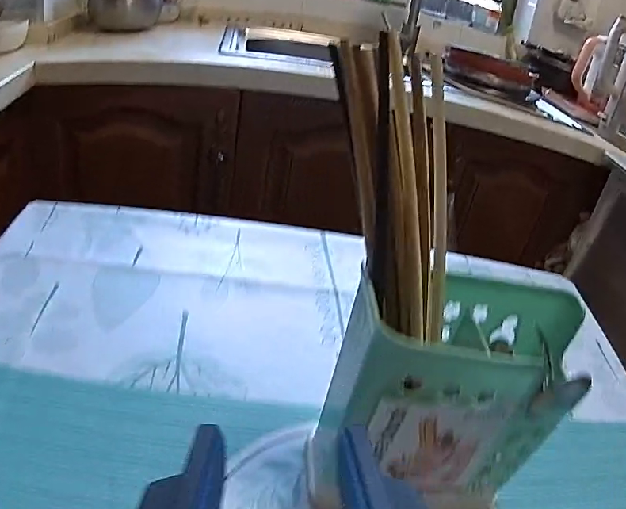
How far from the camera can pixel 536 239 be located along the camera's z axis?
101.2 cm

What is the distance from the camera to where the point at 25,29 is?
0.761 metres

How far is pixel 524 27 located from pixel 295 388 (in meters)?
1.415

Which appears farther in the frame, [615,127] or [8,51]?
[615,127]

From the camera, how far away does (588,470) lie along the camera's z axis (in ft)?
1.068

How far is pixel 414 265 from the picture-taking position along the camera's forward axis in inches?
8.32

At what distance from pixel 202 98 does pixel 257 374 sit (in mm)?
571

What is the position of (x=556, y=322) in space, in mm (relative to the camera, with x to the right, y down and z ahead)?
(145, 36, 261)

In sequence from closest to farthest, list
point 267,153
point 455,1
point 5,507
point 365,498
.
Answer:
point 365,498
point 5,507
point 267,153
point 455,1

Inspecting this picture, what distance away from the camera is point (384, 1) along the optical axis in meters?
1.237

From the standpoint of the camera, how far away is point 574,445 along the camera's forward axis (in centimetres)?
34.6

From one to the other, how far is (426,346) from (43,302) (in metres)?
0.323

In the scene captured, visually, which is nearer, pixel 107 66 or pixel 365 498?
pixel 365 498

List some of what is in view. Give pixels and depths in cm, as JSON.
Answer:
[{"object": "green caddy", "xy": [444, 407], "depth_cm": 20.4}, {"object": "table", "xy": [24, 415], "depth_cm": 27.2}]

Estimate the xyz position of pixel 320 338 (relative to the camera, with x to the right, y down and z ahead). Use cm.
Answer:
(0.6, 6.8, 39.3)

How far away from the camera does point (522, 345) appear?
0.875 ft

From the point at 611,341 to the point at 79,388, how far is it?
0.946m

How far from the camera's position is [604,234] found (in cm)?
89.7
